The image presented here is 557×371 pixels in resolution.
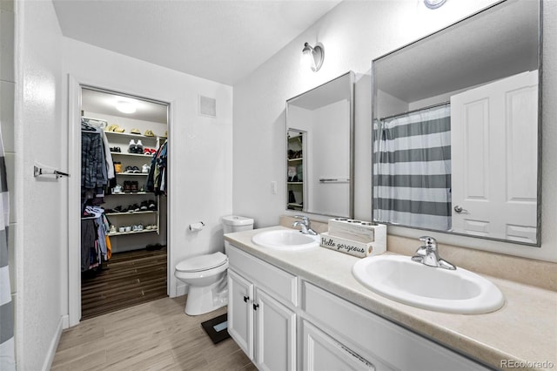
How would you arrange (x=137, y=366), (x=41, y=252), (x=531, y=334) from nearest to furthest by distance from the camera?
(x=531, y=334) < (x=41, y=252) < (x=137, y=366)

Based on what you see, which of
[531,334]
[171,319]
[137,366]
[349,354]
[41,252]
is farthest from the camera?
[171,319]

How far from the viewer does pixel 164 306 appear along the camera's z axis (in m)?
2.20

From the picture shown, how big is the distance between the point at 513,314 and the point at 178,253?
8.19ft

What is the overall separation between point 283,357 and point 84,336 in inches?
66.7

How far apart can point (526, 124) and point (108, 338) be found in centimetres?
281

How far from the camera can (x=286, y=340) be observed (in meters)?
1.12

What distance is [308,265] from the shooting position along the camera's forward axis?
1040mm

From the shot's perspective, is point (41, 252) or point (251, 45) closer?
point (41, 252)

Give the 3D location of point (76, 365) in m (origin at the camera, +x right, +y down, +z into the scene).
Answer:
(-1.33, 1.18, 1.49)

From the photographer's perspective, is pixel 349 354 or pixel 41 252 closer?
pixel 349 354

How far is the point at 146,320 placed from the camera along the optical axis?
1981 millimetres

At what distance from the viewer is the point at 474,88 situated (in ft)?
3.21

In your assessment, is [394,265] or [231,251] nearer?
[394,265]

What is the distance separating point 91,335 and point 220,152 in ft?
6.50

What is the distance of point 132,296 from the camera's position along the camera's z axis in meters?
2.39

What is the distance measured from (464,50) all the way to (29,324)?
2.37 meters

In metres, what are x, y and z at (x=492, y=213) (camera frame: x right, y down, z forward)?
(0.89, 0.12, 0.95)

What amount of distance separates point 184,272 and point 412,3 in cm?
243

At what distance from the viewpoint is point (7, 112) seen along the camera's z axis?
2.98 feet

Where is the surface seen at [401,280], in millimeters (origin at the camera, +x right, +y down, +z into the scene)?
(566, 438, 1042)

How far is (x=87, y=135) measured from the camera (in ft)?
9.33

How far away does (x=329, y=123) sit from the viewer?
63.7 inches
